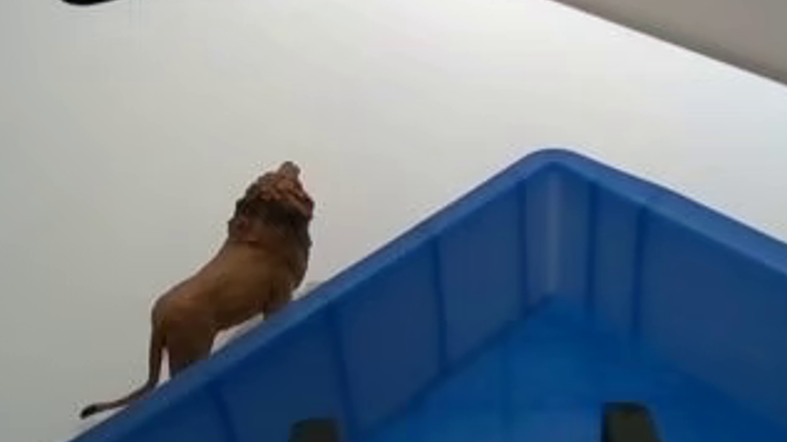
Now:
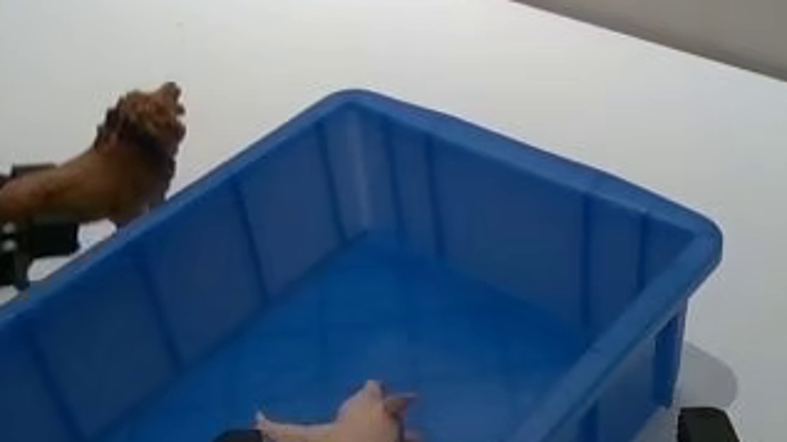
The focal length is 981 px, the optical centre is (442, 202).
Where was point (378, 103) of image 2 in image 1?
[586, 166]
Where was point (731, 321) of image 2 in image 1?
out of view
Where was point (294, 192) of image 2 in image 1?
[487, 255]
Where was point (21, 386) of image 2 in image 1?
out of view
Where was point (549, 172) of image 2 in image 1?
[786, 266]
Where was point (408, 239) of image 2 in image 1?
[598, 312]
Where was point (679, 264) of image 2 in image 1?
out of view
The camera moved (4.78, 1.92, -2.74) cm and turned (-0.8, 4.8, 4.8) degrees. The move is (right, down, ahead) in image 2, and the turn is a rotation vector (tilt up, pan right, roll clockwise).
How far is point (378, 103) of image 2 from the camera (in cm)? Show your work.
In image 1: (586, 166)
Lens distortion: small
With the camera's turn undone = (586, 166) rotated by (0.8, -4.8, -4.8) degrees = (499, 144)
Shift in x = 499 - 378 = 121 px
Pixels from centre = 499 - 442 = 57 px
Depth = (focal length · move right - pixels from centre · move ahead) / shift = (981 · 4.78 - 57 · (-2.74)) / 121 = (4689.18 - (-156.18)) / 121 = 4845.36 / 121 = 40.0 cm
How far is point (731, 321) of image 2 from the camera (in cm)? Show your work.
In image 1: out of view, so can't triangulate
Estimated depth ≈ 38.9 cm
